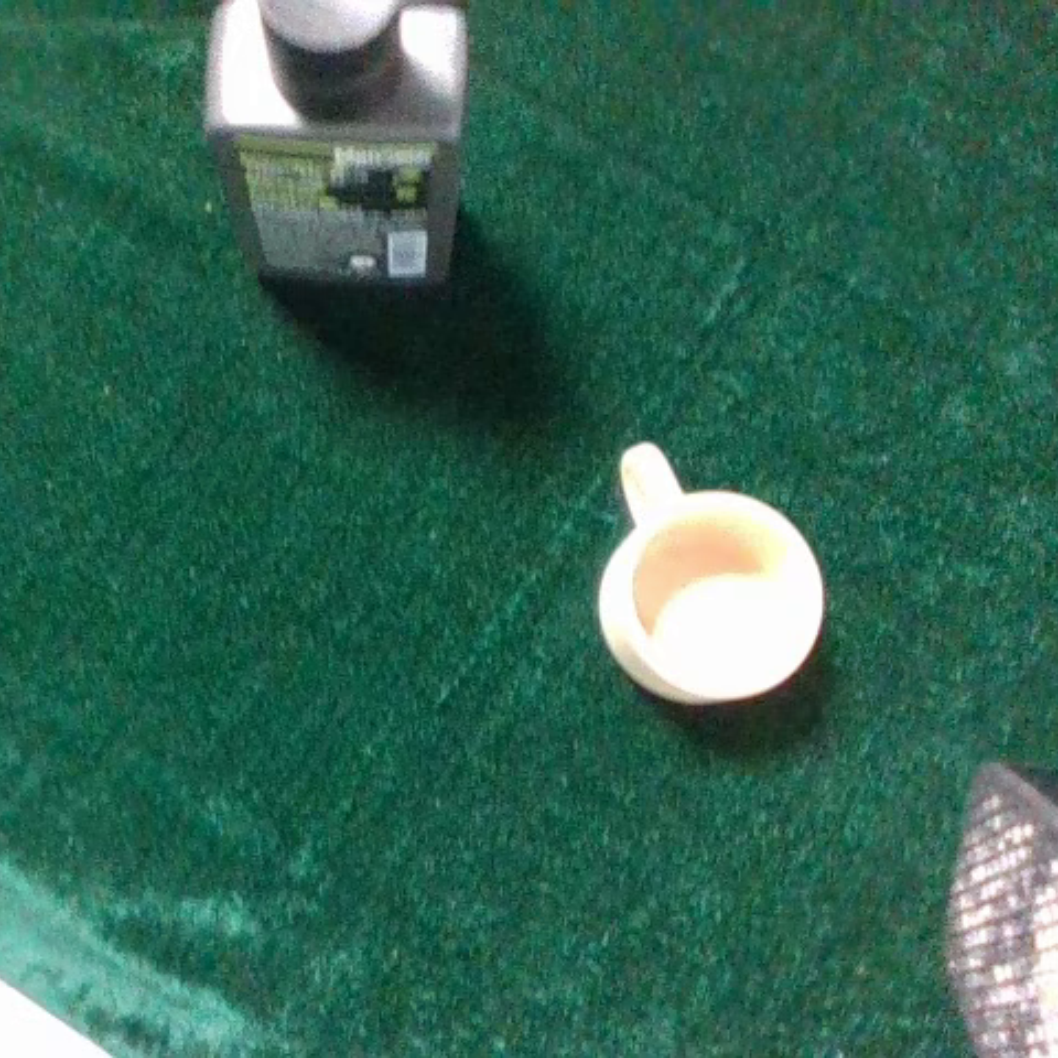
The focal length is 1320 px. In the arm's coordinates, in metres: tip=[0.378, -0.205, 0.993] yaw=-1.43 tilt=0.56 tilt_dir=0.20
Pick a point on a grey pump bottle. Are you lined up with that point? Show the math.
Grey pump bottle: at (336, 137)
Spot straight below the gripper: (445, 794)
Error right in the image ≈ -0.025 m
Error up in the image ≈ 0.158 m
Image right, in the arm's axes = (cos(yaw), sin(yaw)) = (cos(-1.43), sin(-1.43)) = (0.140, -0.990)
Image up, in the arm's axes = (-sin(yaw), cos(yaw)) = (0.990, 0.140)
Move = error right · image right + error up · image up = -0.025 · (0.140, -0.990) + 0.158 · (0.990, 0.140) = (0.153, 0.047) m
Target = tip + move = (0.378, -0.205) + (0.153, 0.047) = (0.531, -0.158) m
Distance to move = √(0.153² + 0.047²) = 0.160 m
Lined up (within 0.02 m)? 0.160 ≥ 0.02, so no
